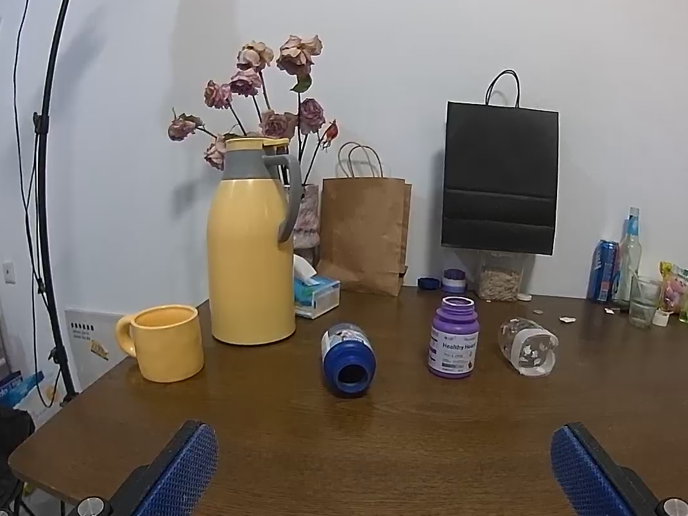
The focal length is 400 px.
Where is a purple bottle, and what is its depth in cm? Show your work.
Position in the image: (455, 325)
Endpoints: (448, 377), (459, 296)
Size in pixels = sqrt((459 - 448)^2 + (377 - 296)^2) = 82 px
Physical size: about 10.7 cm
Distance from the camera = focal length * physical size / size in pixels = 400 * 10.7 / 82 = 52.2 cm
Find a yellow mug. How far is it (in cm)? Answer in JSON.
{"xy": [159, 336], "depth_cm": 41.9}
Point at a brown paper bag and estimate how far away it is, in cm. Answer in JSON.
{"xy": [366, 212], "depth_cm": 88.1}
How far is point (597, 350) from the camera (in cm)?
64.2
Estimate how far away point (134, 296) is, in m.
1.024
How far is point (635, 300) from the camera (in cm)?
80.5
